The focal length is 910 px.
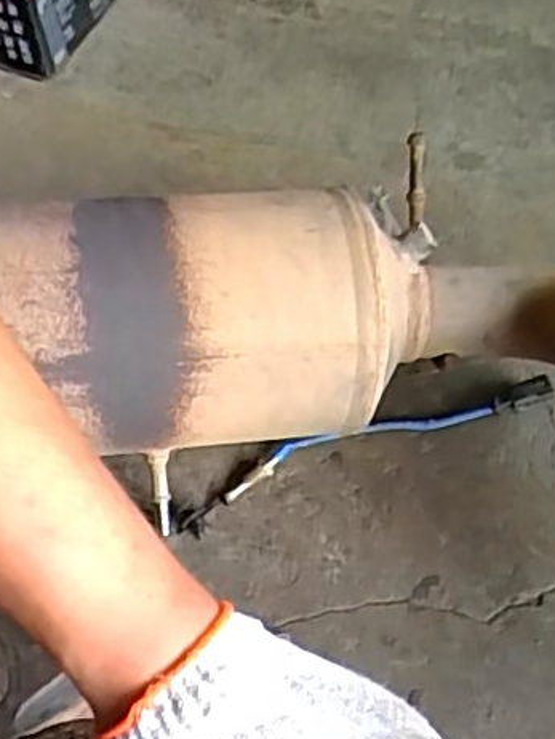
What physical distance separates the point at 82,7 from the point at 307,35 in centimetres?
18.3

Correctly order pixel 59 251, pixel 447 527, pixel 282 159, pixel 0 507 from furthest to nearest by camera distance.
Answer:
pixel 282 159, pixel 447 527, pixel 59 251, pixel 0 507

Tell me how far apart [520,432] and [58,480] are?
0.42m

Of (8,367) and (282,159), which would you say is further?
(282,159)

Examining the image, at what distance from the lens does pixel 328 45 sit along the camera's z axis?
81.7 cm

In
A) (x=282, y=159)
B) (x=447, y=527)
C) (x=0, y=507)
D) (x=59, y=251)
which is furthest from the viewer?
(x=282, y=159)

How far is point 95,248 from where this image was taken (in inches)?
19.32

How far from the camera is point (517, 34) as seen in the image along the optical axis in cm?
85.3

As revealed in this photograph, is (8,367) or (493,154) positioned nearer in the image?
(8,367)

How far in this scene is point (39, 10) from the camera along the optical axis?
2.442ft

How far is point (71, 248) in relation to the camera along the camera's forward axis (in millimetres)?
482

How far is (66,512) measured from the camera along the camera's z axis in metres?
0.26

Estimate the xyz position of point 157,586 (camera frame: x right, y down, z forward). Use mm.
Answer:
(-35, 64, 260)

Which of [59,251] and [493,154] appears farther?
[493,154]

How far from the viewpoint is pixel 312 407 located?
0.52m

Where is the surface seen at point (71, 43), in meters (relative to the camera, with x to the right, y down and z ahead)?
(-0.167, -0.257, 0.801)

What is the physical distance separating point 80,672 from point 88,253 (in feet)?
0.91

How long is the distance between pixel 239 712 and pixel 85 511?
0.07m

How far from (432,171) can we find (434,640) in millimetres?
378

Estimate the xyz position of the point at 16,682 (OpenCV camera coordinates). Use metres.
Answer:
(-0.138, 0.164, 0.460)

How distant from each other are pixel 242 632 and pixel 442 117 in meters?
0.59

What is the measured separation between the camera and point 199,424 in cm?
51.5

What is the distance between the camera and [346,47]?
2.661 ft
